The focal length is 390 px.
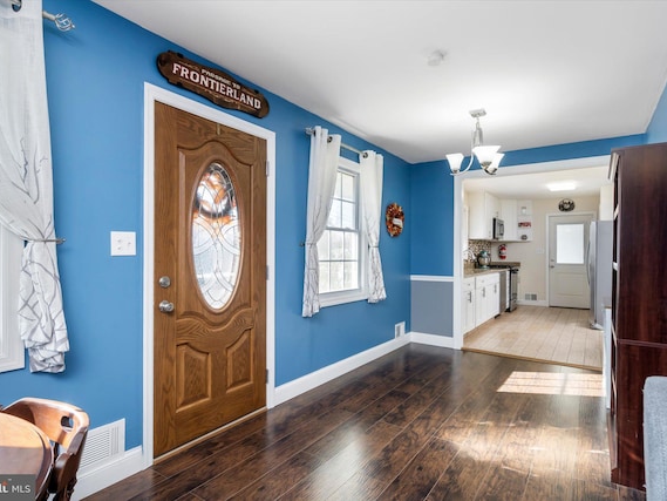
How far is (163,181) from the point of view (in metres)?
2.25

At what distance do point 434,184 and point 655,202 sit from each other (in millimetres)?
3240

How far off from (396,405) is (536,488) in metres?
1.23

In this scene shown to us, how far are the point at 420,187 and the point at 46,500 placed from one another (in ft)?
16.3

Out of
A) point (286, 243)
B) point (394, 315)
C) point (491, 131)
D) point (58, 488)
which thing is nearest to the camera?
point (58, 488)

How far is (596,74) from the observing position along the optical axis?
269 centimetres

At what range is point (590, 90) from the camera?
2949mm

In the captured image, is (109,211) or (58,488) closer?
(58,488)

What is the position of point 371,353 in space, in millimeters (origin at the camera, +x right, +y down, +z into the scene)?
(417, 1154, 4376)

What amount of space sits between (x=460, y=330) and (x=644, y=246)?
3.12m

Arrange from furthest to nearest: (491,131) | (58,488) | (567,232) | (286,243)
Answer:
(567,232) → (491,131) → (286,243) → (58,488)

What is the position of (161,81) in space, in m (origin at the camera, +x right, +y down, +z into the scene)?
(-1.00, -0.98, 2.26)

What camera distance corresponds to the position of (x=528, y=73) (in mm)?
2675

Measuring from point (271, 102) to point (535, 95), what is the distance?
6.70 ft

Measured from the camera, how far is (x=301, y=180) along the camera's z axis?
334 cm

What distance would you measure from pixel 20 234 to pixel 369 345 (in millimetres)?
3427

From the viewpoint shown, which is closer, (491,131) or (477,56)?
(477,56)

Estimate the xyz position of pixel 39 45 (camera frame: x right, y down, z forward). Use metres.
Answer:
(-1.28, -0.89, 1.69)

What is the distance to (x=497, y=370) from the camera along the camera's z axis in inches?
161

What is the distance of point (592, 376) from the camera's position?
397 centimetres

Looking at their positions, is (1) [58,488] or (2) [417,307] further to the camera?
(2) [417,307]

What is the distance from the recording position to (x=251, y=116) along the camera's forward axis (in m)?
2.86

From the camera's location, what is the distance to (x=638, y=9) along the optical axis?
1.98m
